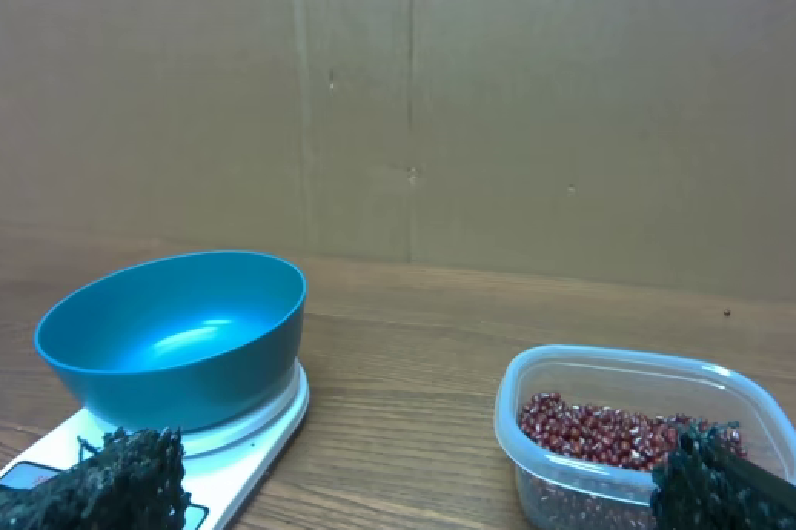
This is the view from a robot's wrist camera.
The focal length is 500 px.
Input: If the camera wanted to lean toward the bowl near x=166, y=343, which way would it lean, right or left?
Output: Left.
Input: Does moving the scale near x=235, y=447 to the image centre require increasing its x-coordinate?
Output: Yes.
